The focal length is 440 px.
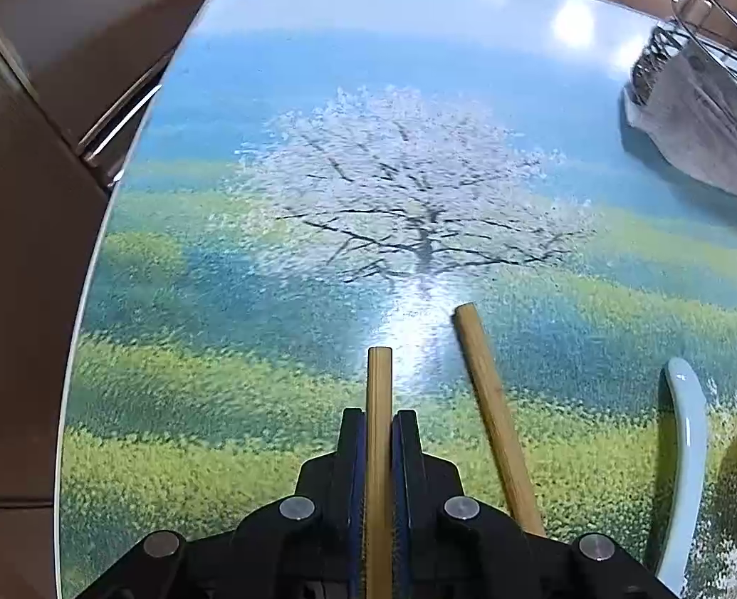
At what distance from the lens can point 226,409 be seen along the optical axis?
5.14 inches

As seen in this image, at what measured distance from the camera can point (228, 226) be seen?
0.15 meters

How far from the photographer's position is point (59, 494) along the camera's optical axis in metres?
0.12

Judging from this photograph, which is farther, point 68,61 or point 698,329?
point 68,61

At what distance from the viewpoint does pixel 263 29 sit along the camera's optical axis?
19.4cm

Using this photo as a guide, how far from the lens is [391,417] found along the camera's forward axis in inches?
5.02

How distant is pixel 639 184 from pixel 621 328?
0.07 m

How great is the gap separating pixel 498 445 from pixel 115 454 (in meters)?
0.13

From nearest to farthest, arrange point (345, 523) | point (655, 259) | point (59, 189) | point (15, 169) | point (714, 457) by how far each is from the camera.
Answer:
point (345, 523), point (714, 457), point (655, 259), point (15, 169), point (59, 189)

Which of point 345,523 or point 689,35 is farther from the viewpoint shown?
point 689,35

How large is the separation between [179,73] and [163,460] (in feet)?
0.58

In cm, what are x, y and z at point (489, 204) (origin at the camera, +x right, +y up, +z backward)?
(4.5, 3.6, -15.7)

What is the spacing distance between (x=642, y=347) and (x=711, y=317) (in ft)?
0.14

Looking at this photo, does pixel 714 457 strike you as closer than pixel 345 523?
No

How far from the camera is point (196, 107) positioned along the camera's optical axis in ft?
0.57

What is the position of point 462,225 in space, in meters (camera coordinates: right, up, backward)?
(0.034, 0.027, -0.154)

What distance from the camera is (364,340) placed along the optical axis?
0.456 ft

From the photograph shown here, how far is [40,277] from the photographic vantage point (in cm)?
22.1

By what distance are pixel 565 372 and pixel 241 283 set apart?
11.3 cm

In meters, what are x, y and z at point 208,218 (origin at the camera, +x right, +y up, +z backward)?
(-0.060, 0.030, -0.154)

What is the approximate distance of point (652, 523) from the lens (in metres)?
0.12

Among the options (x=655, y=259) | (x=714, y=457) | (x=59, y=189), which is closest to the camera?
(x=714, y=457)

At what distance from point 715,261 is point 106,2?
0.33 meters
